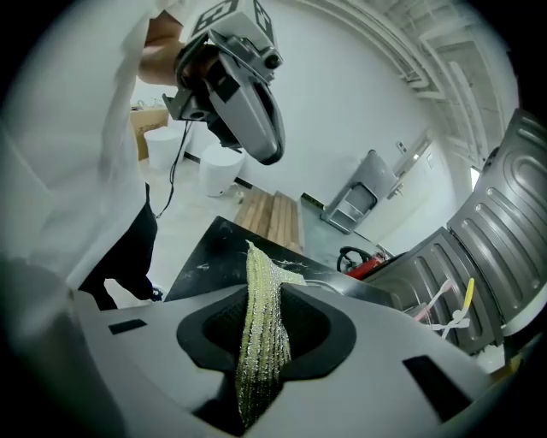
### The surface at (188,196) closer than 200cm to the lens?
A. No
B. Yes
B

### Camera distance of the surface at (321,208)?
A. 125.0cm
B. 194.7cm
B

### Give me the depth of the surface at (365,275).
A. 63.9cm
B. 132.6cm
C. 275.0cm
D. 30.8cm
A

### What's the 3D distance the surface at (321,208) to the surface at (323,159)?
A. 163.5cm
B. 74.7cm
B

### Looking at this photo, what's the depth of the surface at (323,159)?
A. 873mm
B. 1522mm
B

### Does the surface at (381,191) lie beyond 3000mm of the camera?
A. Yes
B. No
B

